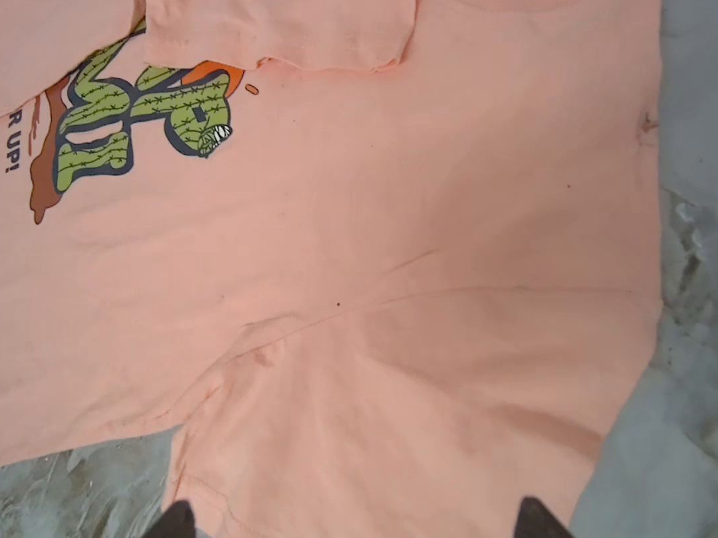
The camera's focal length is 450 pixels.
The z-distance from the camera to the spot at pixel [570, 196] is 8 inches.
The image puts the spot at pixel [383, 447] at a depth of 8 inches.
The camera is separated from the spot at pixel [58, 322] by 12 inches.
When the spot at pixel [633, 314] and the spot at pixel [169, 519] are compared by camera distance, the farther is the spot at pixel [633, 314].
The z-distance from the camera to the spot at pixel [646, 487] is 7 inches.
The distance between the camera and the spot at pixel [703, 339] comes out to 7 inches.
